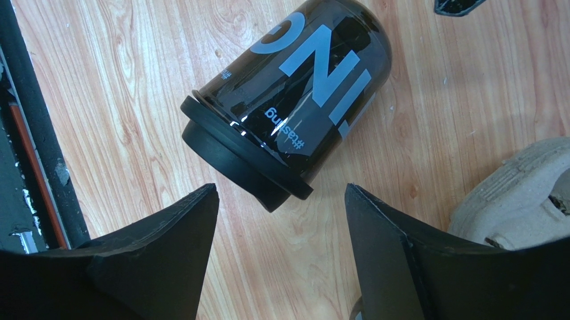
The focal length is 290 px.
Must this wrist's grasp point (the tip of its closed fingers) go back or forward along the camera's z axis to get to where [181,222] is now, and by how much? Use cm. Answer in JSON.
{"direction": "back", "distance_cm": 5.1}

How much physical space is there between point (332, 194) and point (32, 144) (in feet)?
0.82

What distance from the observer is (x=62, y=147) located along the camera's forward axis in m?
0.23

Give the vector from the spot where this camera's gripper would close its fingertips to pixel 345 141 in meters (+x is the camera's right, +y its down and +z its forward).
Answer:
(0.047, -0.030, 0.061)

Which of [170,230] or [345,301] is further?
[345,301]

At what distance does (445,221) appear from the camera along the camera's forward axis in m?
0.21

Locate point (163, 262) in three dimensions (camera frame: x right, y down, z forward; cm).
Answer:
(-3.5, 3.0, 8.4)

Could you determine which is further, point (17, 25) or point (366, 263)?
point (17, 25)

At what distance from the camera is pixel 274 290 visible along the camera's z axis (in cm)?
23.1

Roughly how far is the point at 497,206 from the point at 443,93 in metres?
0.09

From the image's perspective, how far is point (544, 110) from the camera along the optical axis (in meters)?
0.20

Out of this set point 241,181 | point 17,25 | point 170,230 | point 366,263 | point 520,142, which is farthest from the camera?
point 17,25

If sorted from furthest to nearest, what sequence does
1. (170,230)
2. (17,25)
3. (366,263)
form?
(17,25) > (366,263) > (170,230)

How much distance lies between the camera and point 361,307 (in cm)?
20.9

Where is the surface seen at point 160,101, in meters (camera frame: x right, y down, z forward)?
(-0.092, -0.044, 0.218)

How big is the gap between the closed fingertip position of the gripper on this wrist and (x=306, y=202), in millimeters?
74

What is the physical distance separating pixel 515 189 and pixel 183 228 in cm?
15.9

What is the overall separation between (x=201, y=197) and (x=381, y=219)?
0.07 meters

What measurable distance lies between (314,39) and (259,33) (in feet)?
0.27

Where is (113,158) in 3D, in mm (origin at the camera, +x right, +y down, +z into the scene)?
(-133, 0, 227)

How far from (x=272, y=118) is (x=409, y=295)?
8.6 cm

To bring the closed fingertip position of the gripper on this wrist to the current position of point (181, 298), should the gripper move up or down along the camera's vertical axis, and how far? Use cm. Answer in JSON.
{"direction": "down", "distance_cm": 3.1}

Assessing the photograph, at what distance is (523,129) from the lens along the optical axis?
0.20 m

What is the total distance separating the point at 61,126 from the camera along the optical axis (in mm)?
226

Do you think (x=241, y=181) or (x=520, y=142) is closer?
(x=241, y=181)

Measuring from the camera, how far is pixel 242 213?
0.22 m

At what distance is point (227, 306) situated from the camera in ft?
0.77
